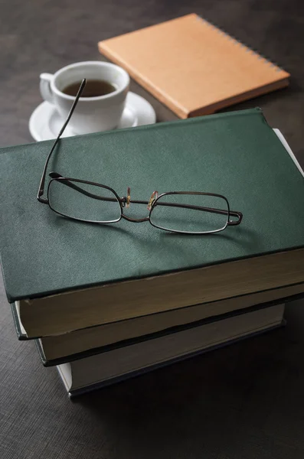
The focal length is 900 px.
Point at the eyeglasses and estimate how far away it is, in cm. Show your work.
Position in the image: (115, 206)
Endpoints: (40, 182), (239, 223)
Span in the image = √((239 − 40)² + (223 − 182)²) = 203 px
Actual span ≈ 15.0 cm
Depth = focal length × actual span / span in the image = 900 × 15.0 / 203 = 66.5 cm
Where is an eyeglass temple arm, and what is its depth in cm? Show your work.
Position in the image: (166, 204)
Endpoints: (50, 175), (241, 218)
Span in the image = √((241 − 50)² + (218 − 175)²) = 196 px
Actual span ≈ 14.5 cm
Depth = focal length × actual span / span in the image = 900 × 14.5 / 196 = 66.6 cm
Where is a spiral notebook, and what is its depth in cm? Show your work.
Position in the image: (193, 66)
Endpoints: (98, 44), (286, 84)
Span in the image = √((286 − 98)² + (84 − 44)²) = 192 px
Actual span ≈ 21.5 cm
Depth = focal length × actual span / span in the image = 900 × 21.5 / 192 = 100.8 cm
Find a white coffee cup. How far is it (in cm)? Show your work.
Position in the image: (87, 105)
Endpoints: (40, 85), (124, 103)
Span in the image = √((124 − 40)² + (103 − 85)²) = 86 px
Actual span ≈ 8.4 cm
Depth = focal length × actual span / span in the image = 900 × 8.4 / 86 = 87.9 cm
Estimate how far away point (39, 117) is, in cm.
92.5
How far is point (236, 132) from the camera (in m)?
0.735
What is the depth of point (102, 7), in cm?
118.4
